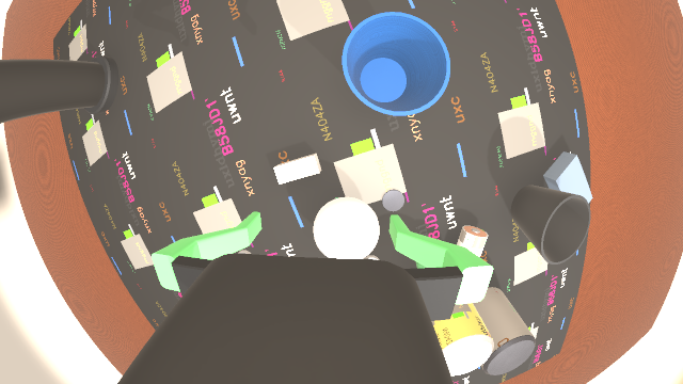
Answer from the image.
Input: If you measured from the camera, how much farther would the point at (211, 141) be than the can at (463, 339)? A rough figure will do.
Output: 3 inches.
Input: From where the camera is, is the point at (168, 114) the more distant one compared to the ball at (346, 228)?
Output: Yes.
Input: Which one is more in the foreground, the coin at (393, 201) or the cup at (396, 63)?
Output: The cup.
Input: Depth to the block at (298, 169), please. A rough figure will do.
Output: 10 inches.
Input: Which object has the greater depth, the point at (217, 81) or the point at (531, 312)?
Output: The point at (531, 312).
Input: The block at (298, 169) from the coin at (393, 201), distance? A rough figure will do.
Output: 4 inches.
